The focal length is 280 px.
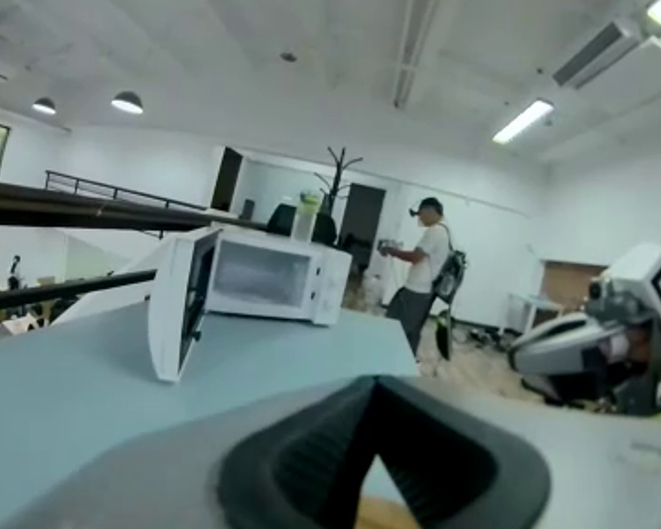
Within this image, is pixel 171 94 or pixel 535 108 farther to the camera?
pixel 171 94

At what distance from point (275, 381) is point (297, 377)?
55mm

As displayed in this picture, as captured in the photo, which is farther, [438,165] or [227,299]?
[438,165]

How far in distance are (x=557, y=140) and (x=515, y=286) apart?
2655 mm

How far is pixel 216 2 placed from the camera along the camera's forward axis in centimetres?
271.2

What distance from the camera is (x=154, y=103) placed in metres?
4.835

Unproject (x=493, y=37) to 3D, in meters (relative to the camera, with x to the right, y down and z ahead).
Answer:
(1.769, -2.500, 2.161)

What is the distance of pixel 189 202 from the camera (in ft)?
16.912

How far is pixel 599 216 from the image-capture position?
9.376 ft

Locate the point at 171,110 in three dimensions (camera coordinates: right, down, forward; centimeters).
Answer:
(-334.4, -307.9, 482.5)

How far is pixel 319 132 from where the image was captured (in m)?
4.583

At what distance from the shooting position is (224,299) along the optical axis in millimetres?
830

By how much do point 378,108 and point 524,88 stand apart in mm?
2431

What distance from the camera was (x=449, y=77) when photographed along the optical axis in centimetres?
321.1

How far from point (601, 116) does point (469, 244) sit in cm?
286.7

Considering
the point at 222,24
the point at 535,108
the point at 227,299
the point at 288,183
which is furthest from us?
the point at 288,183

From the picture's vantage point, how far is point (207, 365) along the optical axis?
0.546m

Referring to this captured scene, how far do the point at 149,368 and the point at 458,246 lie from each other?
15.915ft

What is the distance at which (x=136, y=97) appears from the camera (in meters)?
3.634

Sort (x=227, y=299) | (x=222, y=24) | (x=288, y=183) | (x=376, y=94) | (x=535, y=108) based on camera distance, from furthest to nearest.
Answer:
(x=288, y=183) > (x=376, y=94) > (x=222, y=24) > (x=535, y=108) > (x=227, y=299)

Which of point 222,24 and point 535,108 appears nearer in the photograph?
point 535,108

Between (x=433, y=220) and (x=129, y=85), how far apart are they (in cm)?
706.6

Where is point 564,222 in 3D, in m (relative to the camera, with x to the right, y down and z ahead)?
(3.839, -0.628, 3.616)
